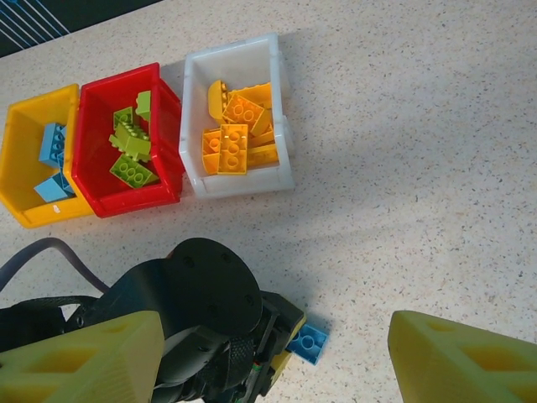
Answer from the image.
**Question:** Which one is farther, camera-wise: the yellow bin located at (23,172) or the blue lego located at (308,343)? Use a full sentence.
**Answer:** Between the yellow bin located at (23,172) and the blue lego located at (308,343), the object deeper in the scene is the yellow bin.

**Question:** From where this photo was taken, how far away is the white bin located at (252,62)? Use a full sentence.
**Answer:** The depth of the white bin located at (252,62) is 41.9 centimeters.

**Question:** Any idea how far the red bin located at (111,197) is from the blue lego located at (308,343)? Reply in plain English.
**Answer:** Straight-line distance, the red bin located at (111,197) to the blue lego located at (308,343): 29.6 centimeters.

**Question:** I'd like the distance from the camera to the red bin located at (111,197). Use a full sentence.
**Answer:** From the viewpoint of this photo, the red bin located at (111,197) is 41.7 centimeters away.

